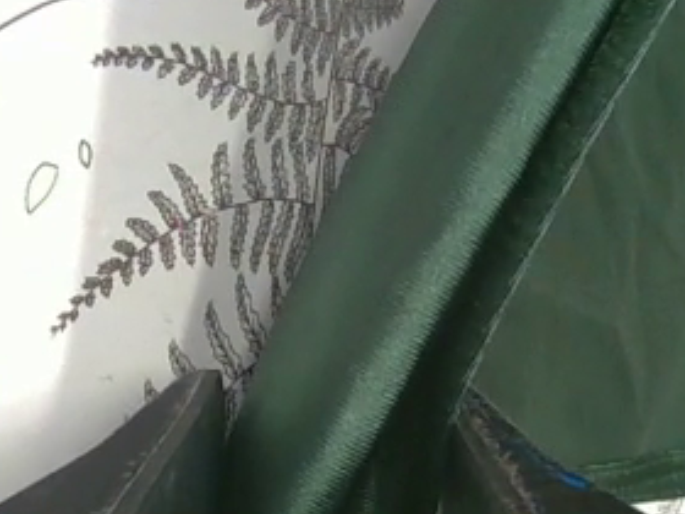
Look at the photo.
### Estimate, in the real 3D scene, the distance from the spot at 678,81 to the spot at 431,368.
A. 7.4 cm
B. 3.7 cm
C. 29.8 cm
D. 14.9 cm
D.

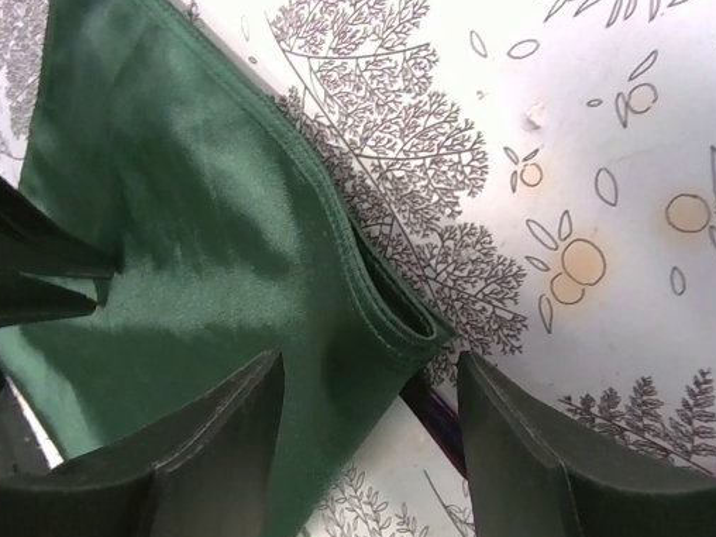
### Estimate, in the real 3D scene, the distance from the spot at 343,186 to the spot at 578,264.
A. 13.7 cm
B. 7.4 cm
B.

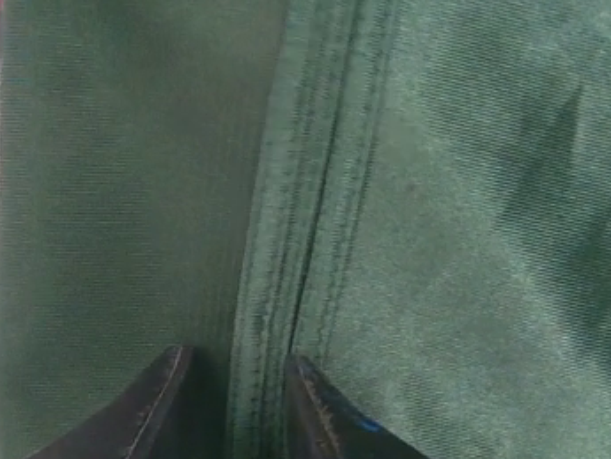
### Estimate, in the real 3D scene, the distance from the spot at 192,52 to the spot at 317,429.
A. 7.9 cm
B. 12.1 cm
A.

